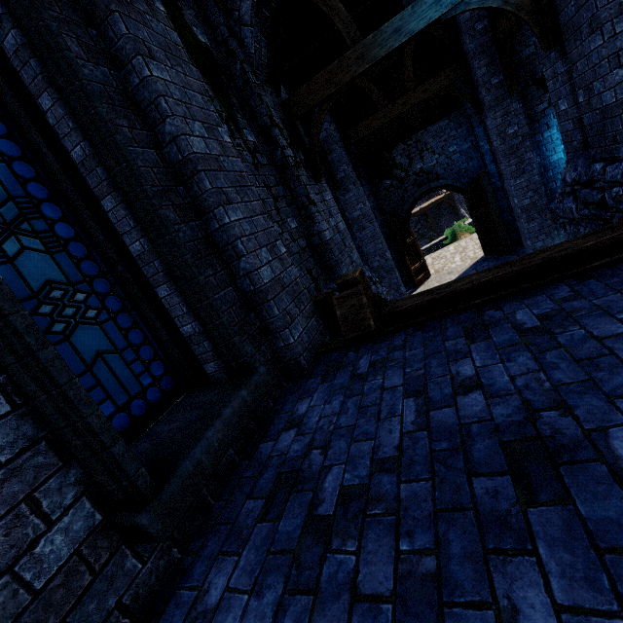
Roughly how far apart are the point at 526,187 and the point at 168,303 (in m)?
11.6

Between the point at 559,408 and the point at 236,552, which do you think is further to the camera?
the point at 236,552

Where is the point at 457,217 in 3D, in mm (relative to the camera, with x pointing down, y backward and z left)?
(-11045, -36625, -17111)

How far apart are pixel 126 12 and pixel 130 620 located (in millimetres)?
4698

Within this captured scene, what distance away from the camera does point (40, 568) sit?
1.45 m

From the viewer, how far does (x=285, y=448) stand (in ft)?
8.39

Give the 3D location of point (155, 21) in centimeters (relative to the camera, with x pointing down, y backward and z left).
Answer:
(-306, -329, 165)

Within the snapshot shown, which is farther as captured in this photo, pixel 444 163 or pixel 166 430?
pixel 444 163

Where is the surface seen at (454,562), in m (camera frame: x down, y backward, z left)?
(1.04, -1.29, -0.59)

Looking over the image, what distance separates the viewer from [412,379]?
8.57 feet

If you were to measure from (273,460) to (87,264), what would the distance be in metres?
2.21

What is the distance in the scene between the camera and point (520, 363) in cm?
218

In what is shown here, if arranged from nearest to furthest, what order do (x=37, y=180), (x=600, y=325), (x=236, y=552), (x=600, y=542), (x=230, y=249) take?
(x=600, y=542), (x=236, y=552), (x=600, y=325), (x=37, y=180), (x=230, y=249)

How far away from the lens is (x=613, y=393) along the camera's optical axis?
1649 mm

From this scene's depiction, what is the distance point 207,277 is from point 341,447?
6.59ft

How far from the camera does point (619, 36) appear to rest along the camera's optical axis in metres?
3.95

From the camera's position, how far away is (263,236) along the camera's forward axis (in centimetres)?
380

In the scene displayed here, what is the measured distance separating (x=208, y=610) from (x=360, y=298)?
8.87ft

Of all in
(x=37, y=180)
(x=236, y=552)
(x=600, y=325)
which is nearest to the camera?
(x=236, y=552)

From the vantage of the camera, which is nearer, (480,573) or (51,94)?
(480,573)

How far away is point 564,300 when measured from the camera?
263 cm

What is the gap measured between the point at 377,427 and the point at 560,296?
2001mm

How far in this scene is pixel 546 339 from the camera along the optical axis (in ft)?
7.50
